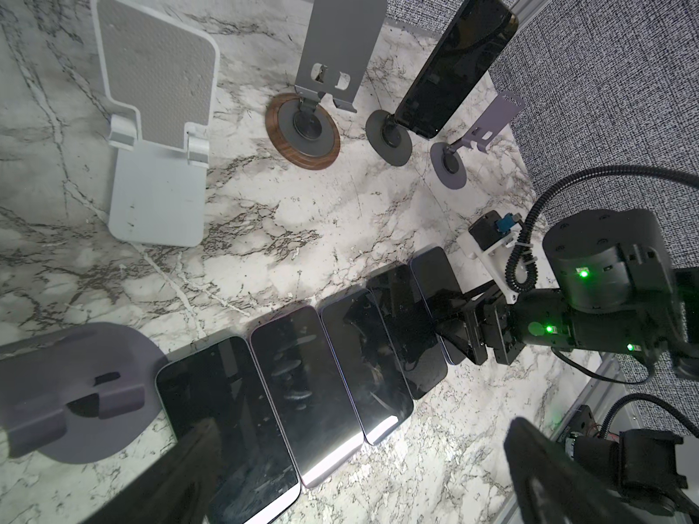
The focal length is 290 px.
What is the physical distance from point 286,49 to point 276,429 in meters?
0.416

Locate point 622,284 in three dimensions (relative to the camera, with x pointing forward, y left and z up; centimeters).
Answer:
(20.9, -20.3, -1.5)

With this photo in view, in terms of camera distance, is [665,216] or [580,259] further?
[665,216]

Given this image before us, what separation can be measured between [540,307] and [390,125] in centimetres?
30.5

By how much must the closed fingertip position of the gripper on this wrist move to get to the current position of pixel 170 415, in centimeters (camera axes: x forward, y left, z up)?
(13.5, 14.0, -5.7)

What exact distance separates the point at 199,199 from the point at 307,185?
0.118 meters

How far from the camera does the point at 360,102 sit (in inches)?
17.03

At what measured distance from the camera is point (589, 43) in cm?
57.5

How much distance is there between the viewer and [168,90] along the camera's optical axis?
21.6 cm

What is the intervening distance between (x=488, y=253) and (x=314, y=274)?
0.198 m

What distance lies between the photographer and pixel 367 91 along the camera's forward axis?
1.460 feet

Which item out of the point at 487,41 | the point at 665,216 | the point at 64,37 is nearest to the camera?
the point at 64,37

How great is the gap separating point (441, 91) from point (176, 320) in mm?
370

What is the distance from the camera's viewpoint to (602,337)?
0.811 ft

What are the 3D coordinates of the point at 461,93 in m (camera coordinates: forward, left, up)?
(0.365, -0.141, 0.196)

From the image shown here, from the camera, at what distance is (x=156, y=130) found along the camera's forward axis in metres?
0.239

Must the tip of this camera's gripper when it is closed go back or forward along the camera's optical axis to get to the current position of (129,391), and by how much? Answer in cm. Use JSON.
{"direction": "forward", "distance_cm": 8.9}

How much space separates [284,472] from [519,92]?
2.771ft

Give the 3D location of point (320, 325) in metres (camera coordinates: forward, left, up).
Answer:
(0.302, 0.028, -0.062)

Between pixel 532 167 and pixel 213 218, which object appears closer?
pixel 213 218

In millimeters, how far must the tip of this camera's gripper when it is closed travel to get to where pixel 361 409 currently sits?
227

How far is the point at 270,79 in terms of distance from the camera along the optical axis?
1.192 feet

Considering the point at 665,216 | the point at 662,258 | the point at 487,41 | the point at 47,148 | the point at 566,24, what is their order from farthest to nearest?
the point at 566,24 > the point at 665,216 > the point at 487,41 > the point at 47,148 > the point at 662,258

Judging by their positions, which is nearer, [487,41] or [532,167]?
[487,41]

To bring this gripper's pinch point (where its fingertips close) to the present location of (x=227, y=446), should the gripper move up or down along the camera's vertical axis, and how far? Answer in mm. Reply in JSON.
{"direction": "down", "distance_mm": 87}

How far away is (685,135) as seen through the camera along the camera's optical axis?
49.3 cm

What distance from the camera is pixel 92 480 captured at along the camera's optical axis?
0.670 ft
